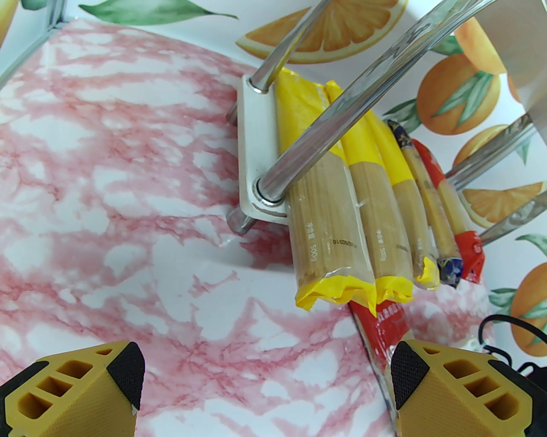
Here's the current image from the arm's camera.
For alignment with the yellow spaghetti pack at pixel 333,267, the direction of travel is right.
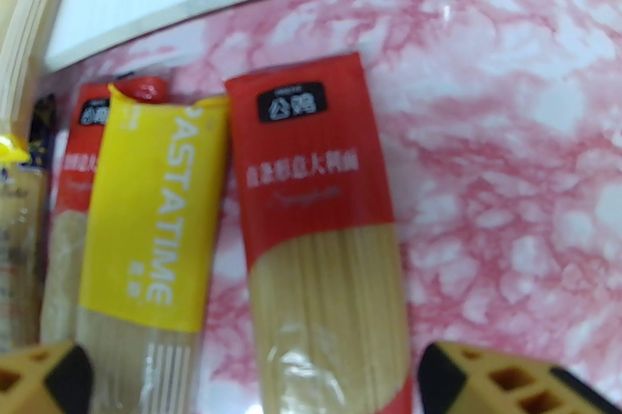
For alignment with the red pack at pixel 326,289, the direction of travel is right.
